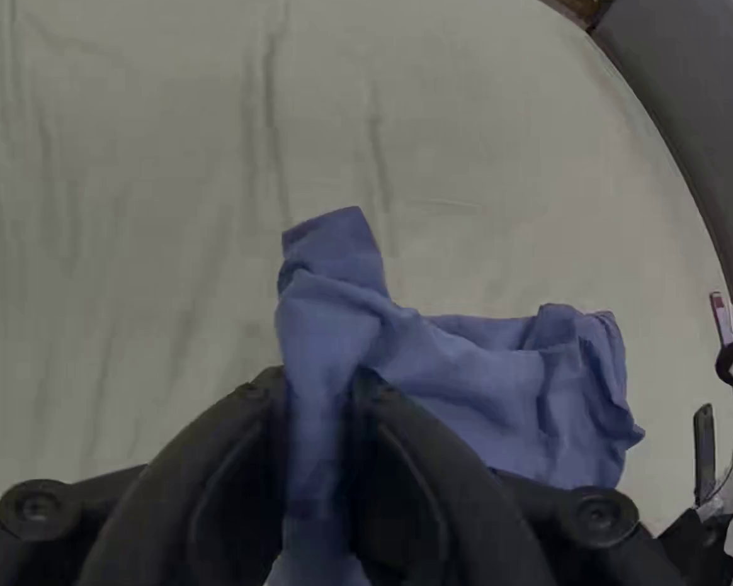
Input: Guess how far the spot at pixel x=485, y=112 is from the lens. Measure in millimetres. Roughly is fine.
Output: Approximately 438 millimeters.
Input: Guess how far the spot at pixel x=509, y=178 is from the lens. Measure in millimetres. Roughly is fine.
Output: Approximately 402 millimeters.
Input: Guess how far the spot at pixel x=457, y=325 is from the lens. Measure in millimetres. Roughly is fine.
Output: Approximately 290 millimeters.
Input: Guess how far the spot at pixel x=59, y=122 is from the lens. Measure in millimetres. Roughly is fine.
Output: Approximately 224 millimeters.
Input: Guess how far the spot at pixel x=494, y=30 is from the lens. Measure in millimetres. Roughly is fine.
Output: Approximately 586 millimeters.
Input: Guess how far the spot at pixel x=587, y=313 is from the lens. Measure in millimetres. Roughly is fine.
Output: Approximately 372 millimeters.
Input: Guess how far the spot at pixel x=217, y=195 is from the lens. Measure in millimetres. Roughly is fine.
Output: The spot at pixel x=217, y=195 sits about 265 millimeters away.
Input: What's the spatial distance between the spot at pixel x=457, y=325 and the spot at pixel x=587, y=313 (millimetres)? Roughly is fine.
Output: 199 millimeters
